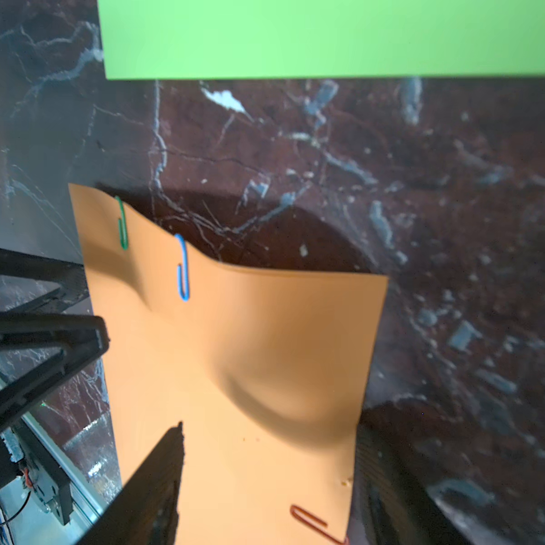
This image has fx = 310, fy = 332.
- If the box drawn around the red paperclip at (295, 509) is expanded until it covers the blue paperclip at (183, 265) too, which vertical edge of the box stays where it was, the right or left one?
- right
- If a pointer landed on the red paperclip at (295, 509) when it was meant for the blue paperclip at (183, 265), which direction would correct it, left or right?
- left
